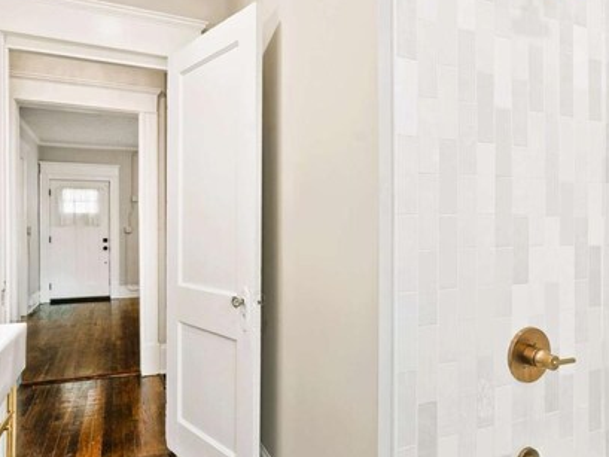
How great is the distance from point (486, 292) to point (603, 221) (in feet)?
1.60

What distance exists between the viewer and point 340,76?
1338 millimetres

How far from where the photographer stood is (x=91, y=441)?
234cm

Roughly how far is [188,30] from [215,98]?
0.87 meters

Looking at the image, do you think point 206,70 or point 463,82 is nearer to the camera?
point 463,82

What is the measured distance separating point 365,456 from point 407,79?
3.17 feet

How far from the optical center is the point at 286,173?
1.75m

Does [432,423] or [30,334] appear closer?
[432,423]

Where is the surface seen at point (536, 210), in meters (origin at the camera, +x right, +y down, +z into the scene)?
(0.65, -0.05, 1.23)

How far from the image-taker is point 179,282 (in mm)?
2159

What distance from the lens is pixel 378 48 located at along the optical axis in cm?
112

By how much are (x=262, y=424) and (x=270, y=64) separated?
1.60m

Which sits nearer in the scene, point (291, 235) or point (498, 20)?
point (498, 20)

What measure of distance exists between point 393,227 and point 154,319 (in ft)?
9.45

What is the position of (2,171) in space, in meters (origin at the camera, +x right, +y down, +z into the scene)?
(-1.49, -0.27, 2.15)

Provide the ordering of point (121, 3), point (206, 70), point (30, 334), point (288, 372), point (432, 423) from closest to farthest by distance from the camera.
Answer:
point (432, 423), point (288, 372), point (206, 70), point (121, 3), point (30, 334)

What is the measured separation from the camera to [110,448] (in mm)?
2277

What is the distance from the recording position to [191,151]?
211 centimetres

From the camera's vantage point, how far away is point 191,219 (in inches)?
82.4

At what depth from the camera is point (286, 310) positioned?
1.72 metres

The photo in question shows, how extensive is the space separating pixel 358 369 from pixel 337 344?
0.46 ft

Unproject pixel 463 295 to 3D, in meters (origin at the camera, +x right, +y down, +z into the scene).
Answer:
(0.41, 0.17, 1.12)

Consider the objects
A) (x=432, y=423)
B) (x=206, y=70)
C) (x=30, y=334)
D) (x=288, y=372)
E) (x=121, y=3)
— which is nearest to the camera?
(x=432, y=423)
